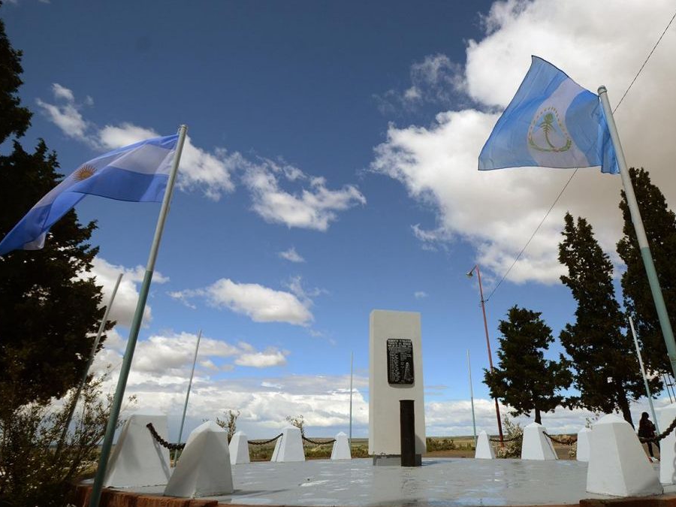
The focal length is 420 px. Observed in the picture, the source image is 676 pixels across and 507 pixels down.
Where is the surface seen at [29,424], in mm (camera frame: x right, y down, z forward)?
(-5942, 3344, 8938)

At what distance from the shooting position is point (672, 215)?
2523cm

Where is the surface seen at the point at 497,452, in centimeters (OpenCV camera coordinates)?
(798, 987, 2024)

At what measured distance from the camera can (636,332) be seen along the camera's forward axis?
81.1 ft

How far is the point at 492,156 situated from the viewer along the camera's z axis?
712 cm

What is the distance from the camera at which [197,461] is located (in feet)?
22.1

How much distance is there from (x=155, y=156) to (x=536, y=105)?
6.69m

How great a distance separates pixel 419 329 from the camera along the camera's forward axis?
14.3 m

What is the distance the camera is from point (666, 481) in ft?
21.7

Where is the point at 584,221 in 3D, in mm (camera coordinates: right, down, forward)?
(18305, -2388, 29491)

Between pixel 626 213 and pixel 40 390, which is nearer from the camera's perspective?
pixel 40 390

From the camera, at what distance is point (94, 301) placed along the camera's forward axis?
1739 cm

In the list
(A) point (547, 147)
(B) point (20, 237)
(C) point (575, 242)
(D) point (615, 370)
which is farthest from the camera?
(C) point (575, 242)

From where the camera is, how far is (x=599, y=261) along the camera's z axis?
27676mm

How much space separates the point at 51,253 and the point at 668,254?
3110 centimetres

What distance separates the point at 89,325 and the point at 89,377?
2027mm

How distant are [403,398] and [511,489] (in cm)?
693

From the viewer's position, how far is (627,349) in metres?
24.4

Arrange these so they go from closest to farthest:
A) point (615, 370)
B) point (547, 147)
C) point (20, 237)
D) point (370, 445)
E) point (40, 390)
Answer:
point (547, 147) → point (20, 237) → point (370, 445) → point (40, 390) → point (615, 370)

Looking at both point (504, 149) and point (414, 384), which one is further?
point (414, 384)

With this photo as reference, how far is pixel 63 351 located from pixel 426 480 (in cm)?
1353

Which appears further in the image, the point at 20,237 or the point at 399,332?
the point at 399,332

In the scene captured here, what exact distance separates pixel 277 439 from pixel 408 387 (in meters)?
6.55
